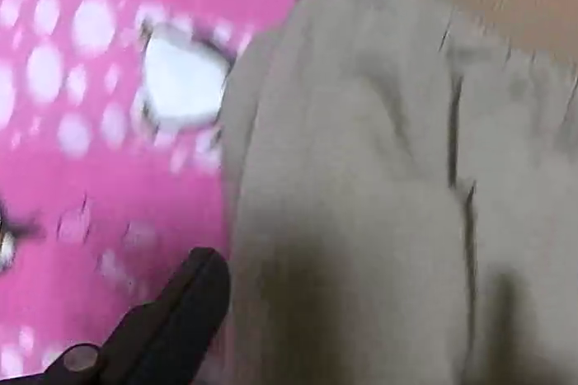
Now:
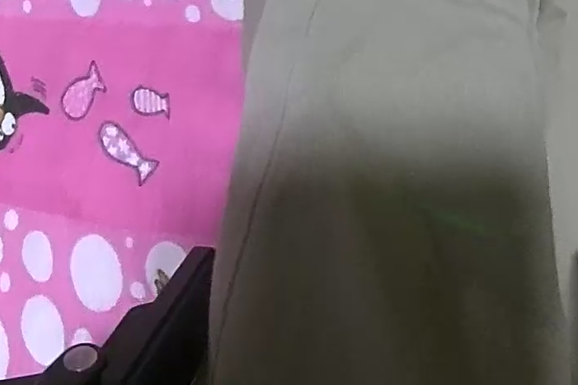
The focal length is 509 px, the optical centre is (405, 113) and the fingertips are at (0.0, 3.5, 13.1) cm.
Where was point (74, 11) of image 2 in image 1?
[64, 152]
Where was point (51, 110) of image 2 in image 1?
[49, 238]
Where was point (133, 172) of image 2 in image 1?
[134, 296]
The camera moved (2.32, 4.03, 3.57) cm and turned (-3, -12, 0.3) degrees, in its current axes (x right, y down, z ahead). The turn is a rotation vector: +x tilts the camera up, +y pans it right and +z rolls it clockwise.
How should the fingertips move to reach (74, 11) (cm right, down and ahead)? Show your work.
Match in image 1: (64, 152)
Lens distortion: noticeable, but triangulation still works here
Corrected for the turn = (64, 152) rotated by (3, 12, -0.3) degrees = (202, 124)
Disparity in x = 202 − 74 = 128 px
Pixels from centre = 202 − 405 = -203 px
Depth = (focal length × move right − pixels from centre × move ahead) / disparity = (509 × 2.32 − (-203) × 3.57) / 128 = (1180.88 − (-724.71)) / 128 = 1905.59 / 128 = 14.9 cm
Right of the camera ≈ -11.7 cm
Down from the camera ≈ -3.6 cm
Offset = (right, down, depth) − fingertips = (-11.7, -3.6, 14.9) − (0.0, 3.5, 13.1) = (-11.7, -7.1, 1.8) cm
Between the fingers? no
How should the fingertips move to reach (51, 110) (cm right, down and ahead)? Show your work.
Match in image 1: (49, 238)
Lens distortion: noticeable, but triangulation still works here
Corrected for the turn = (49, 238) rotated by (3, 12, -0.3) degrees = (192, 199)
Disparity in x = 192 − 51 = 141 px
Pixels from centre = 192 − 405 = -213 px
Depth = (focal length × move right − pixels from centre × move ahead) / disparity = (509 × 2.32 − (-213) × 3.57) / 141 = (1180.88 − (-760.41)) / 141 = 1941.29 / 141 = 13.8 cm
Right of the camera ≈ -11.6 cm
Down from the camera ≈ -0.1 cm
Offset = (right, down, depth) − fingertips = (-11.6, -0.1, 13.8) − (0.0, 3.5, 13.1) = (-11.6, -3.6, 0.7) cm
Between the fingers? no
